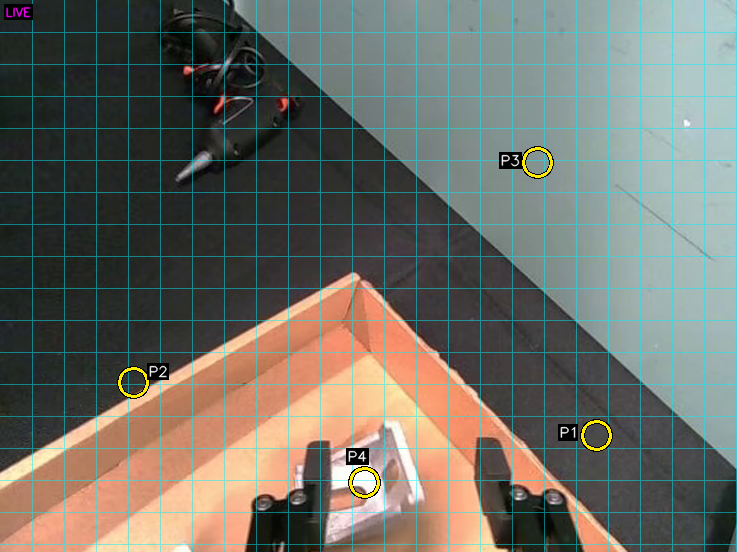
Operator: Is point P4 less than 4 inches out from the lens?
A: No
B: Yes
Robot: A: No
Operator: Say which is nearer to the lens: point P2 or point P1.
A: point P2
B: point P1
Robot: A: point P2
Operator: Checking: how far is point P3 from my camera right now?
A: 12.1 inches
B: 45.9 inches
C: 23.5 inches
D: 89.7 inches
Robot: C: 23.5 inches
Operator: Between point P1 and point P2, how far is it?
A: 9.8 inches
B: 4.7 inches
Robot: A: 9.8 inches
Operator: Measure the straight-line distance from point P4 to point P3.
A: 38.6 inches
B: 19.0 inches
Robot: B: 19.0 inches
